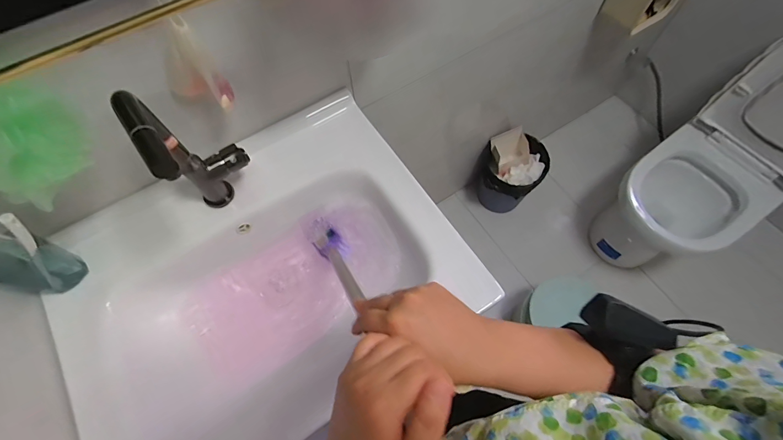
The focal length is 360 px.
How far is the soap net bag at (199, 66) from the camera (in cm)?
46.7
